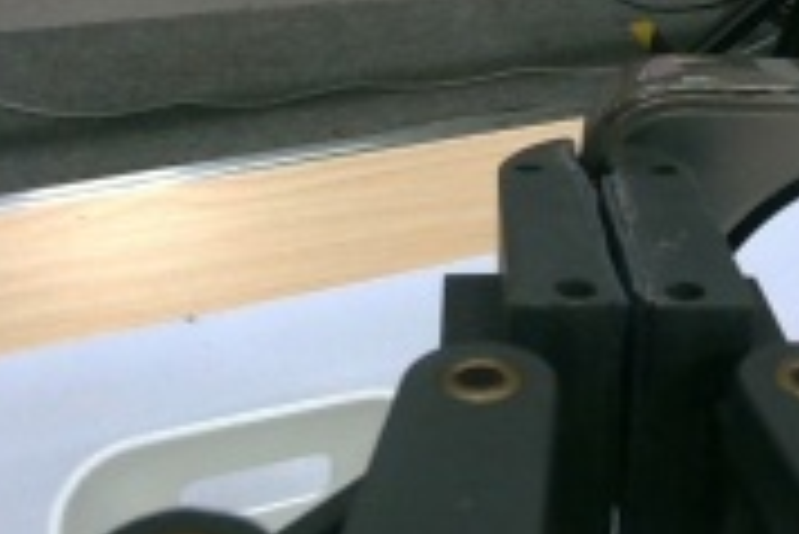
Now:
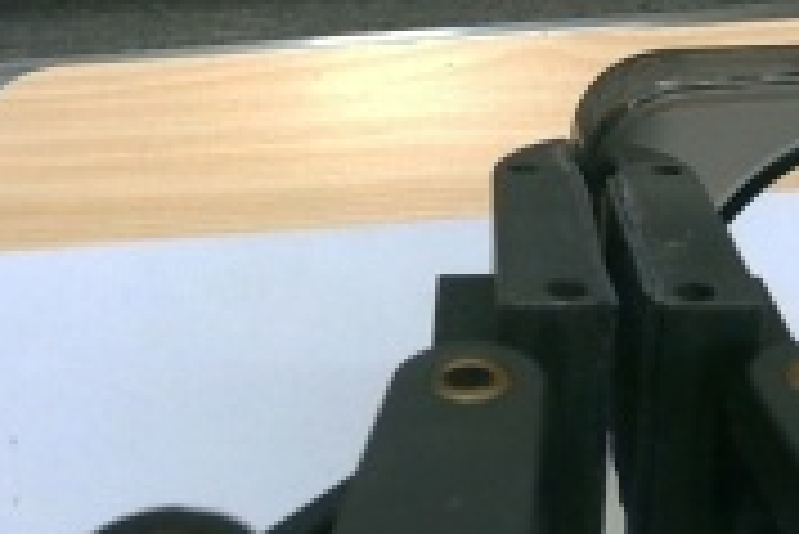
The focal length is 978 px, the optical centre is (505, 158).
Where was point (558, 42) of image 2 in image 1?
[174, 190]
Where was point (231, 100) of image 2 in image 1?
out of view
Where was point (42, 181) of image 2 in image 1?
out of view
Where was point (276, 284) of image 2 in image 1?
out of view
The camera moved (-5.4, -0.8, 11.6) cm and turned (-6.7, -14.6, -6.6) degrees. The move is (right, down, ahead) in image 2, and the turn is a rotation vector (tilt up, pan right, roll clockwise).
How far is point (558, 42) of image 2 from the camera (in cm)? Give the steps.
In image 1: (174, 190)
Lens distortion: small
Corrected for the turn = (174, 190) rotated by (6.7, 14.6, 6.6) degrees = (439, 54)
Parallax in x = 439 - 558 = -119 px
Pixels from centre = 439 - 505 = -66 px
Depth = (focal length × move right - pixels from centre × move ahead) / parallax = (978 × (-5.4) - (-66) × 11.6) / (-119) = (-5281.2 - (-765.6)) / (-119) = -4515.6 / (-119) = 37.9 cm
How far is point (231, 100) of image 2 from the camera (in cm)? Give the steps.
In image 1: out of view, so can't triangulate
Depth ≈ 34.5 cm
